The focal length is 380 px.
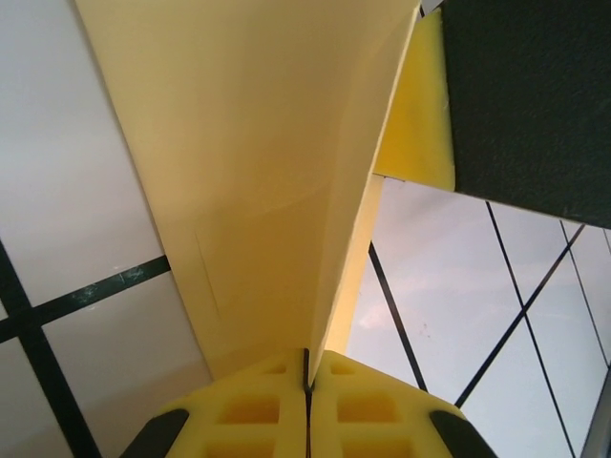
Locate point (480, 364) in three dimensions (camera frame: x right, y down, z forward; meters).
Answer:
(0.081, 0.061, 0.171)

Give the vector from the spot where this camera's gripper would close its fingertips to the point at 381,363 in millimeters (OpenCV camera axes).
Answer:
(26, 12, 38)

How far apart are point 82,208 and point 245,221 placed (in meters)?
0.040

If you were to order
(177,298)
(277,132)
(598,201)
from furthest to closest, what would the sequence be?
(277,132) > (177,298) > (598,201)

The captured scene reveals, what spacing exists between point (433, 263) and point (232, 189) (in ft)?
0.321

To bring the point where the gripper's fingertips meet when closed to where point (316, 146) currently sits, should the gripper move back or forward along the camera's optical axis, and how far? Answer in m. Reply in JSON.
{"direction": "forward", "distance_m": 0.022}

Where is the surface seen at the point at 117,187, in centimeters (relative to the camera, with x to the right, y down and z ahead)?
(-4.3, -1.0, 8.7)

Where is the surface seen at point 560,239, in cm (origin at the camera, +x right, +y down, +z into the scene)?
(18.2, 0.6, 26.4)

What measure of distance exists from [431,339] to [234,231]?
0.315 feet

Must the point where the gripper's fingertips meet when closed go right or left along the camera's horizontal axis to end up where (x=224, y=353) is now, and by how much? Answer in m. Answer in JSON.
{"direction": "left", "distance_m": 0.022}

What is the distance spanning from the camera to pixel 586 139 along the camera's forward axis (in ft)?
0.226

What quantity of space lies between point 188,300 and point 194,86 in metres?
0.055

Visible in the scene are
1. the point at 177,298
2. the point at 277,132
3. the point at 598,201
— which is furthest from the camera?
the point at 277,132

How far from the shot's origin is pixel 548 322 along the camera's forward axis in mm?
227

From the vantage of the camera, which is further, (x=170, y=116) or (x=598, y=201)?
(x=170, y=116)

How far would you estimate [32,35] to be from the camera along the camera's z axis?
82mm

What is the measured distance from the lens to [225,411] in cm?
6.8

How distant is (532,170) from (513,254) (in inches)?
6.29

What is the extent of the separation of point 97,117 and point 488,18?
0.085 meters

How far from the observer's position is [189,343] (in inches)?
3.60

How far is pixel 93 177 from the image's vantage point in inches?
3.32

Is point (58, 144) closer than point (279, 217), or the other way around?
point (58, 144)

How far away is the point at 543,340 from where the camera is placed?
0.712 ft

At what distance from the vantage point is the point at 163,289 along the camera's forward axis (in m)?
0.090

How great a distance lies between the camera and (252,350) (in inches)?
3.97

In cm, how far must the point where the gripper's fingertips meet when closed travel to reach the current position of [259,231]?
3.9

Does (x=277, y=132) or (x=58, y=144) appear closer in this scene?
(x=58, y=144)
